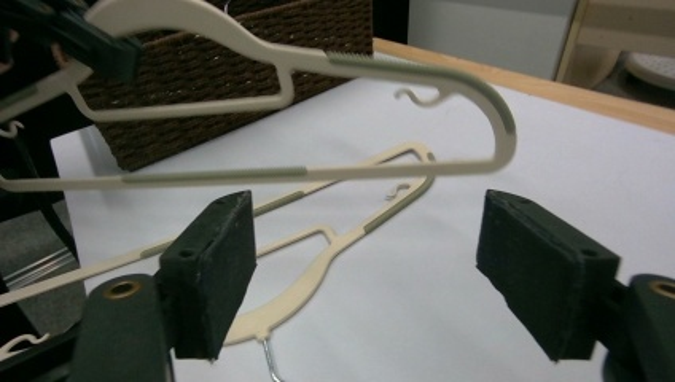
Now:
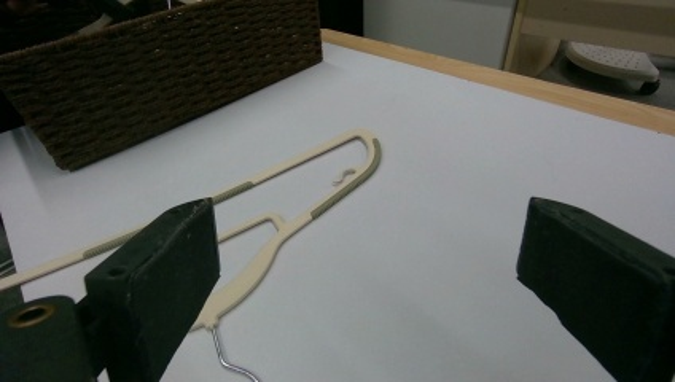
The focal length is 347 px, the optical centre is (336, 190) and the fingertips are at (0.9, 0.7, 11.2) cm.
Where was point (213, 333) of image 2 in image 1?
[264, 346]
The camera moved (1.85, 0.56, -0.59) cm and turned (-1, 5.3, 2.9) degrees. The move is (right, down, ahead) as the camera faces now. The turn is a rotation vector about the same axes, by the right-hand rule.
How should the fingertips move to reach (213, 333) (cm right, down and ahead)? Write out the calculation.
Match in image 1: (264, 346)
Lens distortion: small
With the camera's turn undone = (264, 346) rotated by (1, -5.3, -2.9) degrees = (239, 347)
Disparity in x = 239 − 213 = 26 px
Pixels from centre = 239 − 336 = -97 px
Depth = (focal length × move right − pixels from centre × move ahead) / disparity = (347 × 1.85 − (-97) × (-0.59)) / 26 = (641.95 − 57.23) / 26 = 584.72 / 26 = 22.5 cm
Right of the camera = (x − centre x) × depth / focal length = (213 − 336) × 22.5 / 347 = -8.0 cm
Down from the camera = (y − centre y) × depth / focal length = (333 − 190) × 22.5 / 347 = 9.3 cm
From the fingertips = (right, down, depth) − fingertips = (-8.0, 9.3, 22.5) − (0.9, 0.7, 11.2) = (-8.9, 8.6, 11.3) cm
Between the fingers? no
